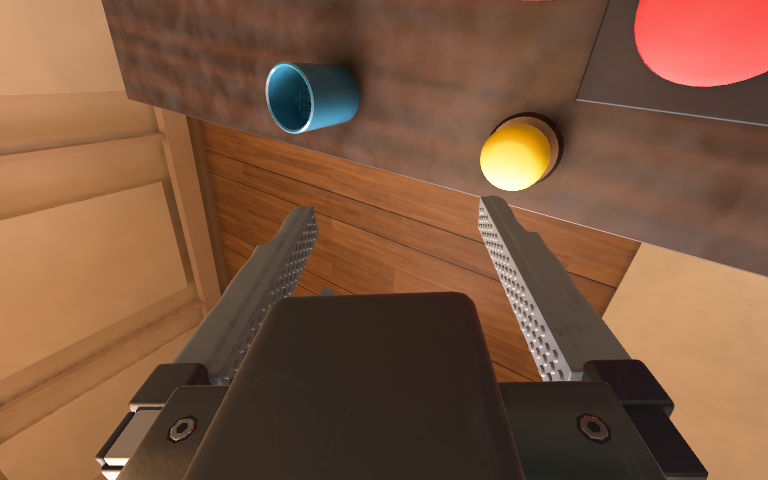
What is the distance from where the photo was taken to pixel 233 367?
87 millimetres

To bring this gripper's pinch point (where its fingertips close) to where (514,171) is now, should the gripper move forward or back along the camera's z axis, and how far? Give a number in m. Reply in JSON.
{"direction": "forward", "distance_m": 0.117}

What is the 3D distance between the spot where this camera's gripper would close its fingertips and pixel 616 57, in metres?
0.23

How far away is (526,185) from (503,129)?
0.170 ft

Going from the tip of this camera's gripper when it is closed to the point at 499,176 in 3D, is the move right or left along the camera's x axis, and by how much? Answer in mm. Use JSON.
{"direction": "right", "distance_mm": 95}

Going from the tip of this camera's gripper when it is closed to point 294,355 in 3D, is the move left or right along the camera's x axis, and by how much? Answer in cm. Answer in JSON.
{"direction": "left", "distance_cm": 1.7}

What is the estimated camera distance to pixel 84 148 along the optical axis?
1.47 meters

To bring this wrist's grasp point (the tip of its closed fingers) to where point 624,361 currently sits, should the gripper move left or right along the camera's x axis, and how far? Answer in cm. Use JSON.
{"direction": "right", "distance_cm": 4.6}

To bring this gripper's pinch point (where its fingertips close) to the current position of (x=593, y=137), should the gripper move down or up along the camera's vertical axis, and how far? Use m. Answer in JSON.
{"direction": "up", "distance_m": 0.079}

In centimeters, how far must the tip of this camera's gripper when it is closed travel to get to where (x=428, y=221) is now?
118.4

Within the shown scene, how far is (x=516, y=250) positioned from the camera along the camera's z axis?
0.12 meters

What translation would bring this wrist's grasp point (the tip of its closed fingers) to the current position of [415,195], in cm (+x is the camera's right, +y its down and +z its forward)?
(11.8, -16.3, 115.6)

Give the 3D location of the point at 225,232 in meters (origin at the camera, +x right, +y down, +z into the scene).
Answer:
(-1.030, -0.049, 2.190)

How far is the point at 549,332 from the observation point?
0.09 meters

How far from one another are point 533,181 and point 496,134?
2.02 inches

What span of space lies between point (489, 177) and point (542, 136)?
53 millimetres

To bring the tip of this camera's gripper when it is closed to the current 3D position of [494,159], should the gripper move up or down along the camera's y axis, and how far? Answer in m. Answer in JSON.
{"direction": "up", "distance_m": 0.058}

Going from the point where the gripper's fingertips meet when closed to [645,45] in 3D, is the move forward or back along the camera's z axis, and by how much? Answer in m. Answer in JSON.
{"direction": "forward", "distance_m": 0.068}

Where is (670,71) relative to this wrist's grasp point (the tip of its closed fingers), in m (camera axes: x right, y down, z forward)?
(0.193, -0.105, 0.066)

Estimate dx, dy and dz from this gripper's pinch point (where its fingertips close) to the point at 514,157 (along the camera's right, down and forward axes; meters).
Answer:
(0.103, -0.057, 0.113)
